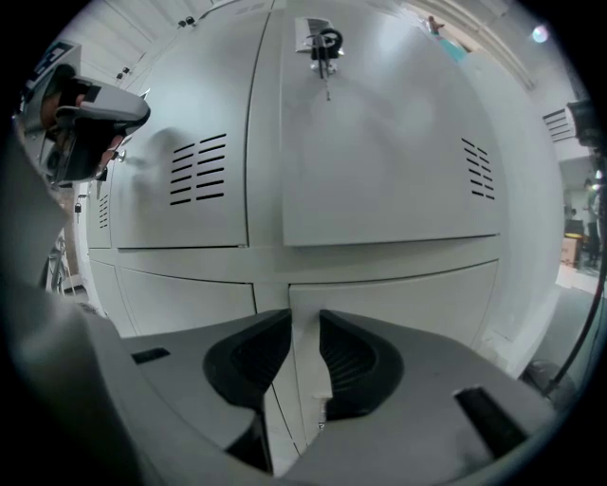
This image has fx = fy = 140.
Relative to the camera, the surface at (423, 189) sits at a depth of 81 mm.
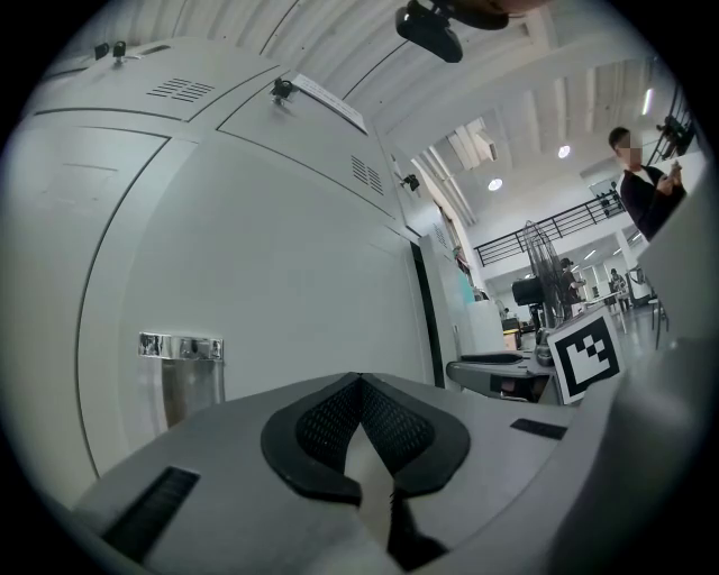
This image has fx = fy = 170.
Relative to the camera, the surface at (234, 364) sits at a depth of 76 mm.
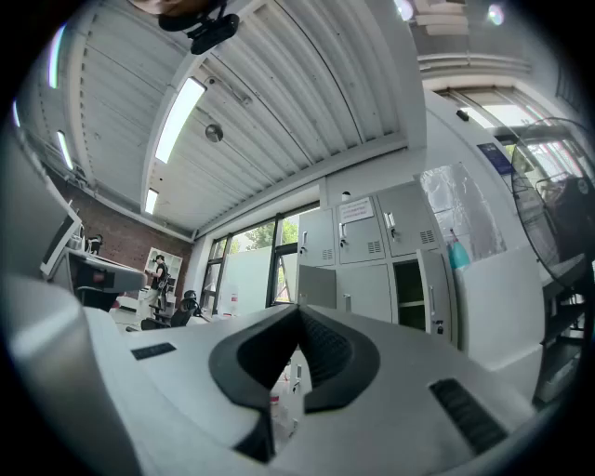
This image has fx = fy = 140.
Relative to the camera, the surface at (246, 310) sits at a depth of 2196 mm.
